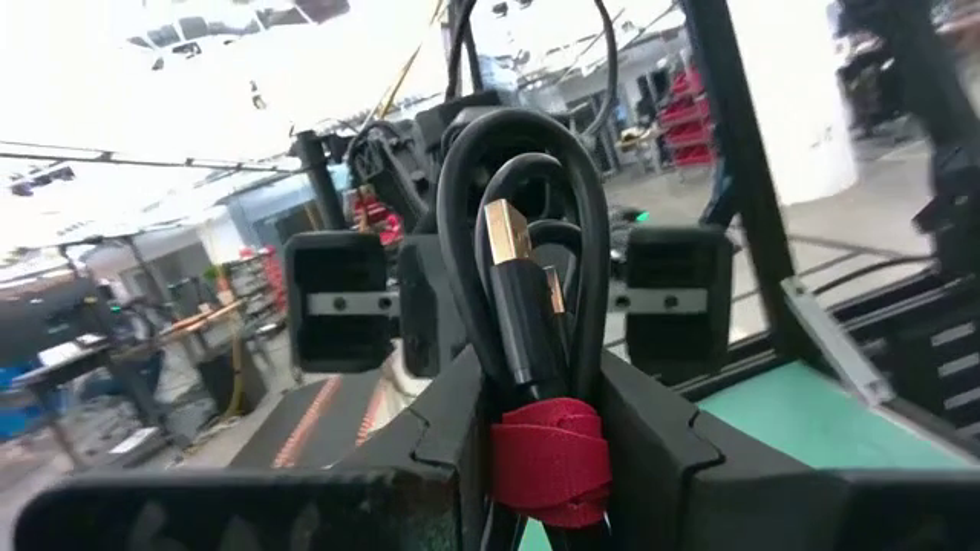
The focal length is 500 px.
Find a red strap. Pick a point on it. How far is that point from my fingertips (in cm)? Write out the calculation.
Where the fingertips would meet: pixel (540, 367), depth ≈ 11.0 cm
Red strap: pixel (553, 476), depth ≈ 8.1 cm
Ahead = object depth - fingertip depth = 8.1 - 11.0 = -2.9 cm
Right of the fingertips ≈ 0.0 cm
Down from the fingertips ≈ 1.3 cm
Distance = √(ahead² + right² + down²) = √((-2.9)² + 0.0² + 1.3²) = 3.2 cm
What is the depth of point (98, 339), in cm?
339.8
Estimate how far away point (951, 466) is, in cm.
38.3
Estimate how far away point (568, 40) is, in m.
4.64
